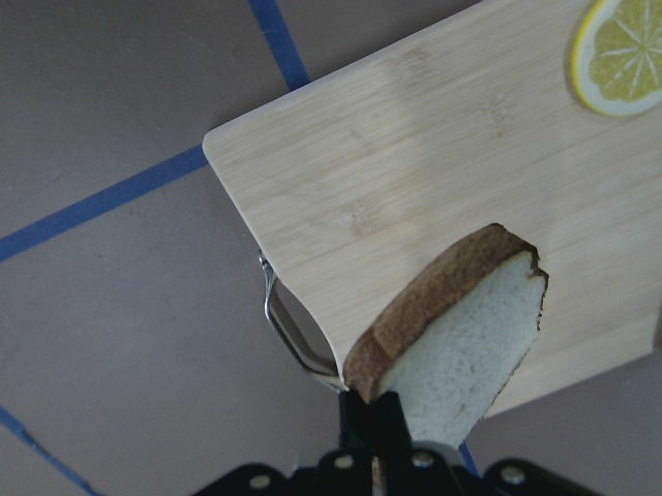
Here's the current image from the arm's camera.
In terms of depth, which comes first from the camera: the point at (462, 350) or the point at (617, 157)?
The point at (462, 350).
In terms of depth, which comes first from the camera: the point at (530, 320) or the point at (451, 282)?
The point at (451, 282).
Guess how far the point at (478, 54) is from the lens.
19.8 cm.
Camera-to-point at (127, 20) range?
18.9 cm.
